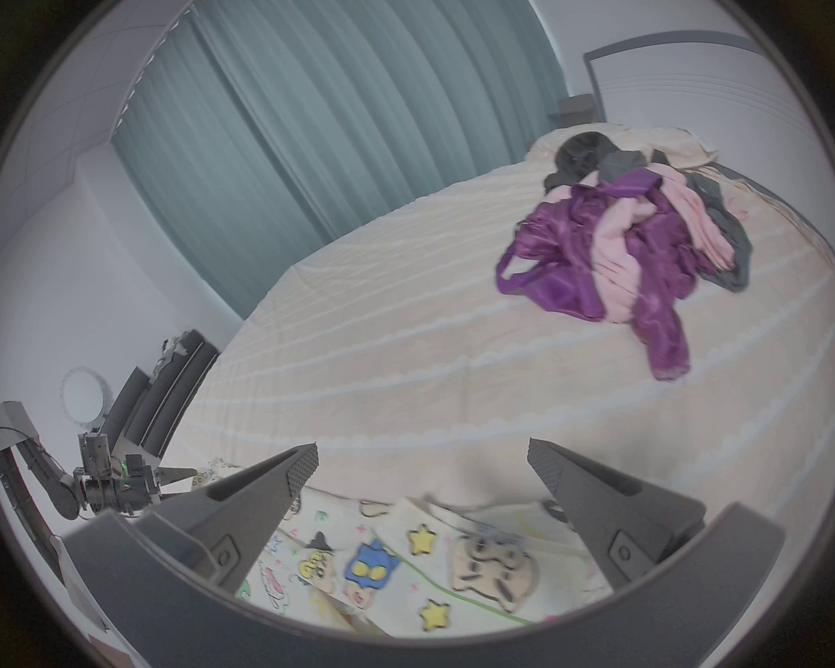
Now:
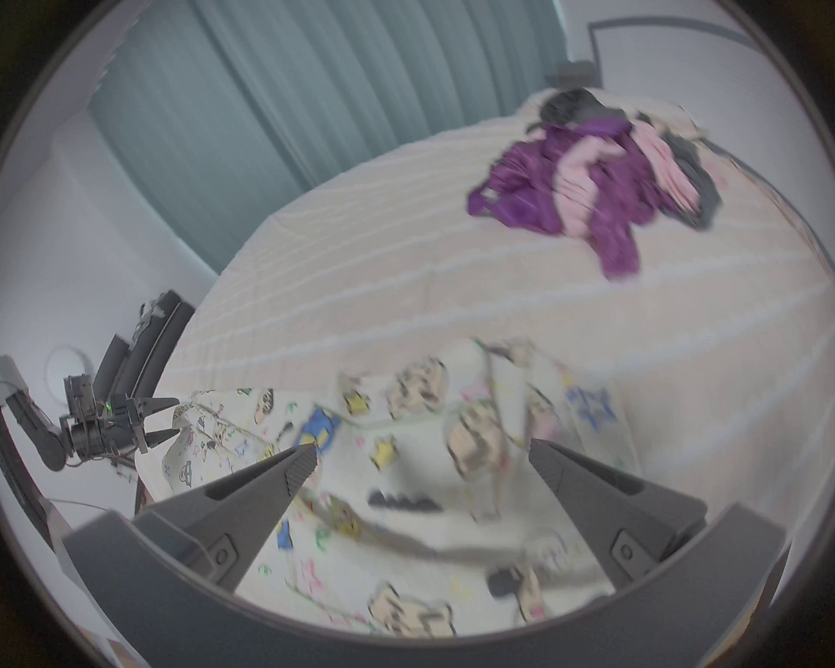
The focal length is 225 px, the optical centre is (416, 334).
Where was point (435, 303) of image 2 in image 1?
[474, 411]
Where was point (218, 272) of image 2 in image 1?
[241, 317]
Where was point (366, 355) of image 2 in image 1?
[401, 467]
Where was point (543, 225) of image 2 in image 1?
[583, 310]
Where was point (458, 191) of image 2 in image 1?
[483, 259]
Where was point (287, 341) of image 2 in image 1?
[313, 430]
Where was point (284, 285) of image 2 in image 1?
[307, 357]
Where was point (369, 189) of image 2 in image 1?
[389, 249]
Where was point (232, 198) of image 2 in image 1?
[255, 246]
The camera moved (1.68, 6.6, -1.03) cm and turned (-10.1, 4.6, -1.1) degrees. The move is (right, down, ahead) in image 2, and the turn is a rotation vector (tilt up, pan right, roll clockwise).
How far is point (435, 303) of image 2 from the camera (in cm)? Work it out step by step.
In image 1: (474, 411)
Lens distortion: small
Without the rotation = (474, 411) rotated by (10.1, -4.6, 1.1) degrees = (452, 369)
Parallax in y = 369 - 303 = 66 px
Pixels from centre = 369 - 334 = 35 px
Depth = (focal length * move down - pixels from centre * move ahead) / parallax = (225 * 6.6 - 35 * (-1.03)) / 66 = (1485 - (-36.05)) / 66 = 1521.05 / 66 = 23.0 cm
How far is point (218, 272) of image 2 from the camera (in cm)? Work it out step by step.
In image 1: (241, 317)
Lens distortion: too large to triangulate
Estimated depth: about 182.4 cm
